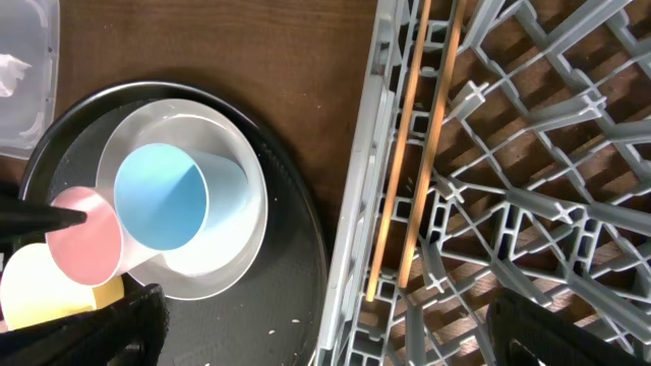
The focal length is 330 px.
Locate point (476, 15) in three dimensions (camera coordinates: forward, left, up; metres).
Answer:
(0.199, -0.093, 0.101)

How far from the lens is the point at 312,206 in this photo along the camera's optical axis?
0.276 meters

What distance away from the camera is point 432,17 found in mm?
254

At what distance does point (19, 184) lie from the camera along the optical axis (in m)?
0.382

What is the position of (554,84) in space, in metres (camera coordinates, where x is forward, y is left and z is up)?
(0.239, -0.170, 0.071)

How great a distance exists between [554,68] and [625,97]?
5.0cm

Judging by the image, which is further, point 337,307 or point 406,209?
point 406,209

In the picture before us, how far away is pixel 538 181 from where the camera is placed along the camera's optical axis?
0.766ft

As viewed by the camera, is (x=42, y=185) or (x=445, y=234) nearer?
(x=445, y=234)

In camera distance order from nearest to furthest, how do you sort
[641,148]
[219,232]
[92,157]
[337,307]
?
[337,307]
[641,148]
[219,232]
[92,157]

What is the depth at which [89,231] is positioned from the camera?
25.6 cm

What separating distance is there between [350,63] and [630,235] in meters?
0.241

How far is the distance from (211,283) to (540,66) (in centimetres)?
33.0

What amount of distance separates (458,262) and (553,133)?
119 millimetres

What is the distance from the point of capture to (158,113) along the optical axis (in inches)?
12.17

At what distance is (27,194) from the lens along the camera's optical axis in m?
0.359

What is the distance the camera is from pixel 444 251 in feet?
0.837

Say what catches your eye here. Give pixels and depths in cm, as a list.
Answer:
- chopsticks (433, 134): 24.4 cm
